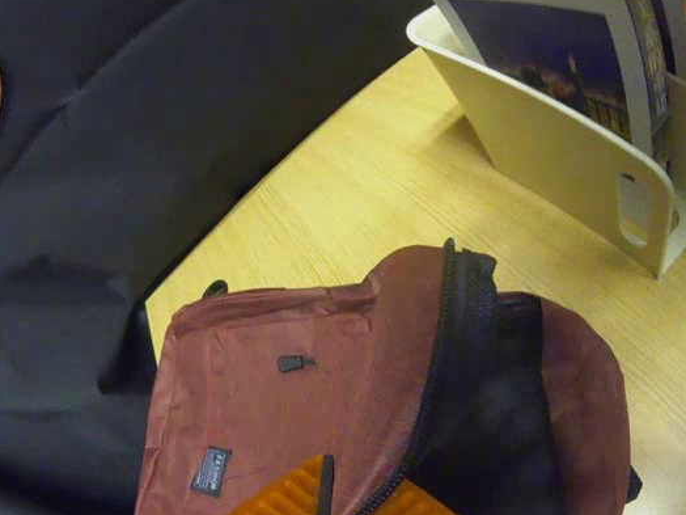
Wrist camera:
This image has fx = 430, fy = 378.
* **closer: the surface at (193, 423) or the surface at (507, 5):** surface at (507, 5)
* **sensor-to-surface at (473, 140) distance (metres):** 0.46
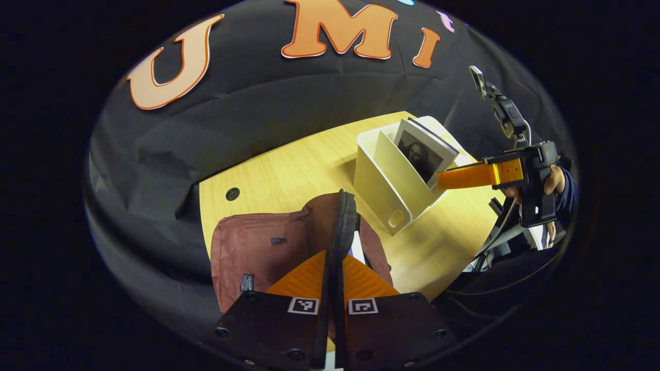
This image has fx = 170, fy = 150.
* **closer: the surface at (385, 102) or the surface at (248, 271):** surface at (248, 271)
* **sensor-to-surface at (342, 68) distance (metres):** 0.37
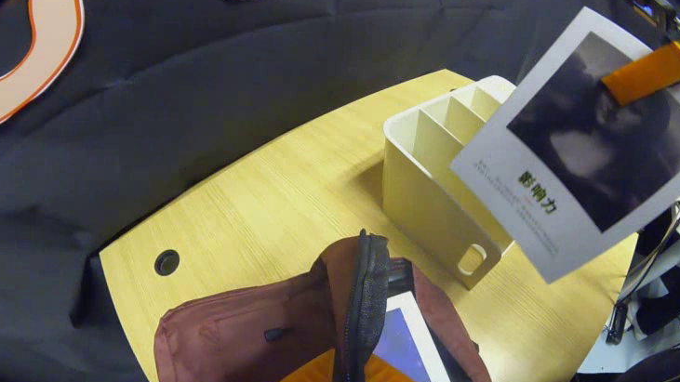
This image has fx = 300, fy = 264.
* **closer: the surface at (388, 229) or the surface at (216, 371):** surface at (216, 371)
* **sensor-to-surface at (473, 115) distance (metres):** 0.43
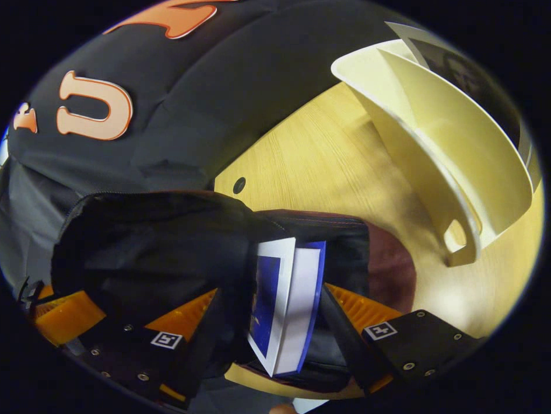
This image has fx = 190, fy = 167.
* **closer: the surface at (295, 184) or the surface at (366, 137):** surface at (366, 137)
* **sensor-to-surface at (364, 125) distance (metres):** 0.31
